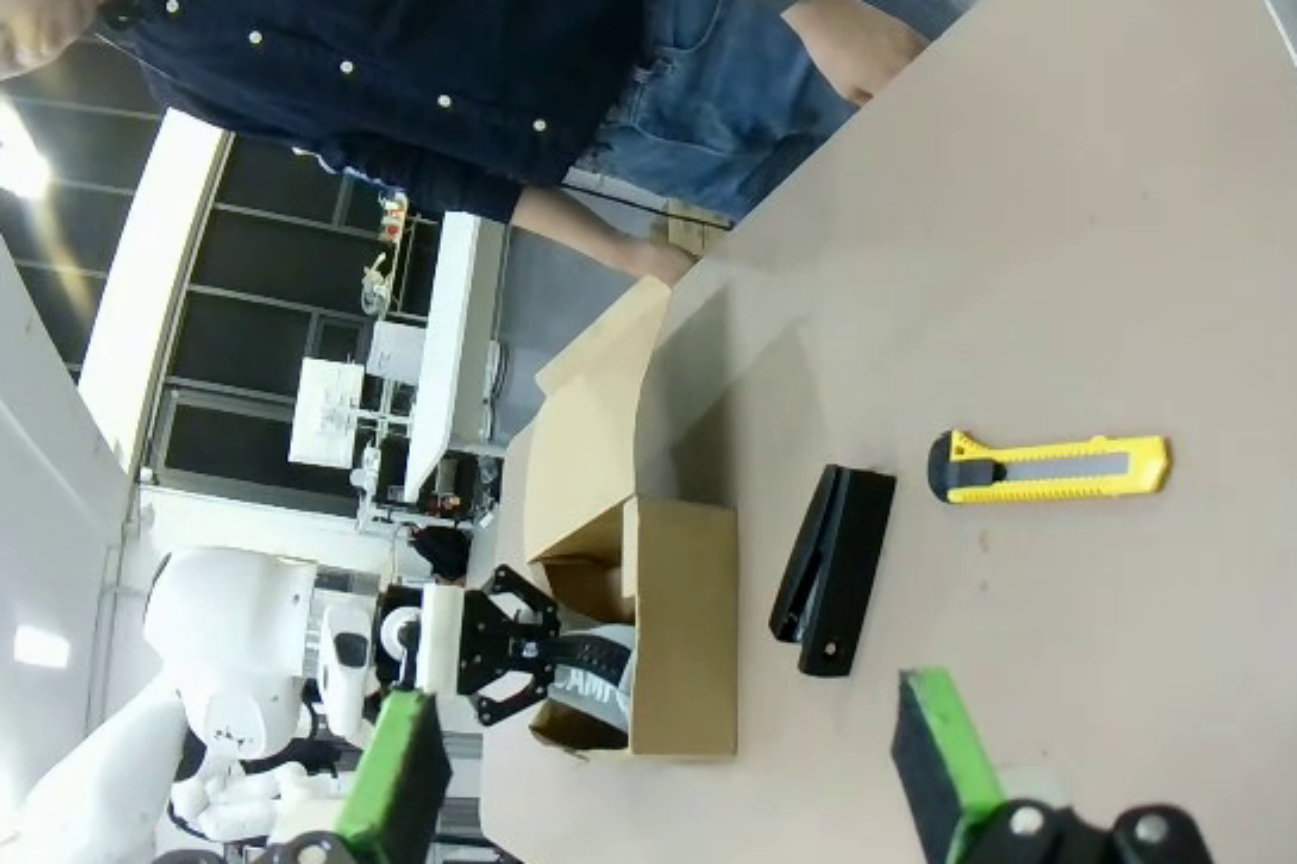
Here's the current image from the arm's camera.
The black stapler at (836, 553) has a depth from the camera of 466 mm.
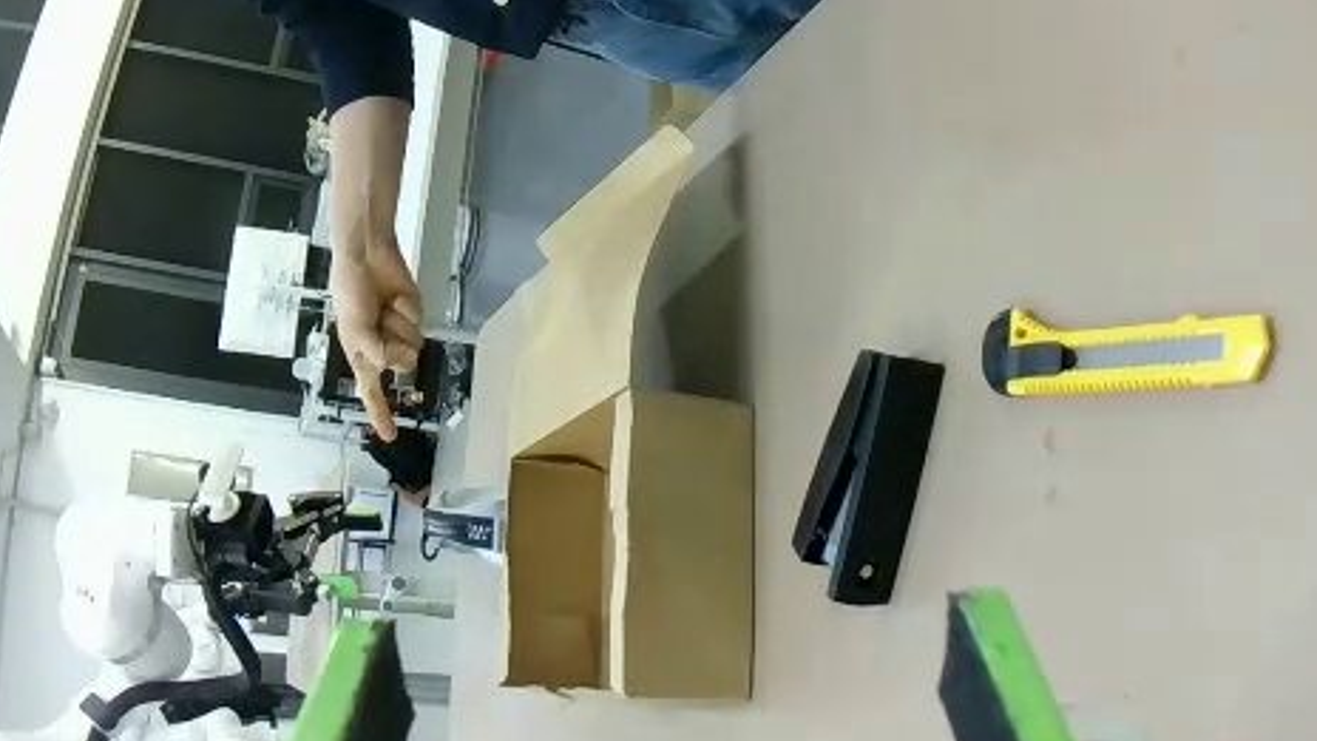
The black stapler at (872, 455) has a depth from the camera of 464 mm.
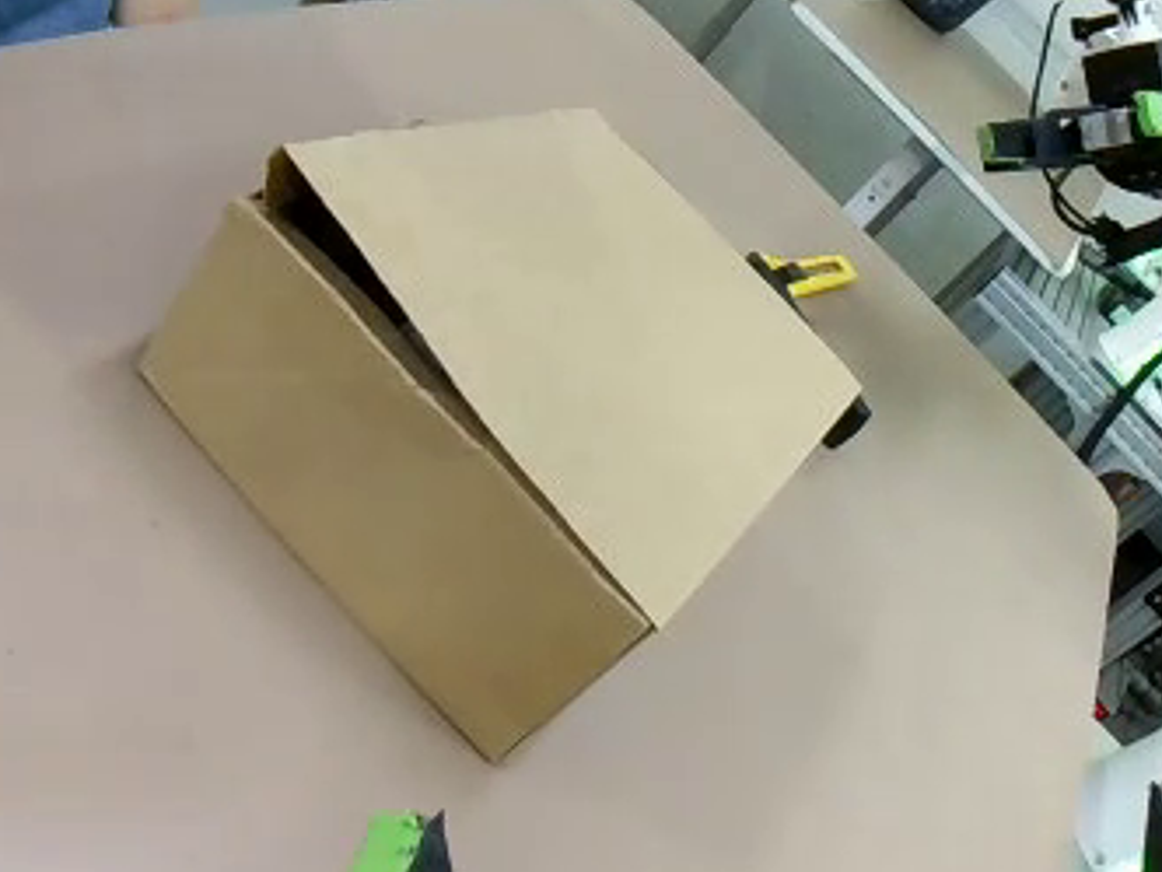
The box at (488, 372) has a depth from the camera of 384 mm.
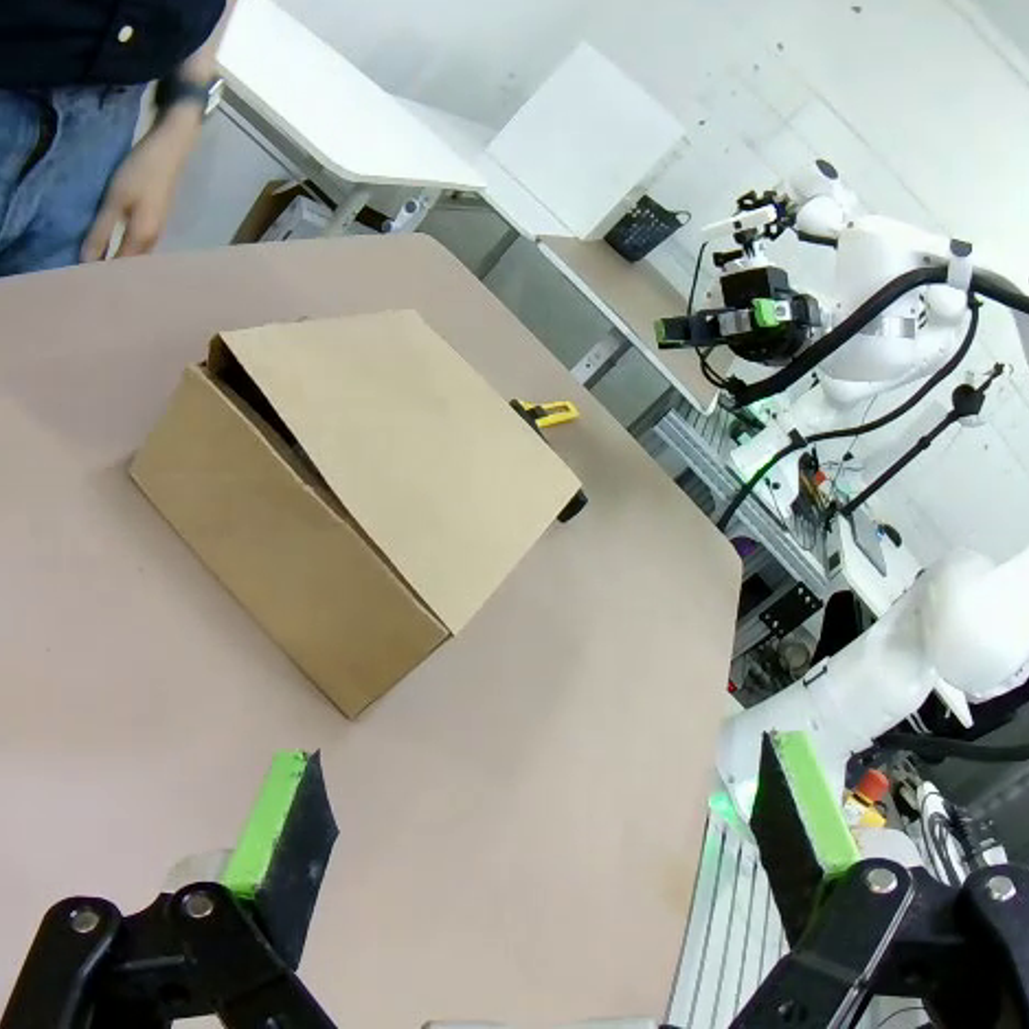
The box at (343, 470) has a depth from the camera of 386 mm.
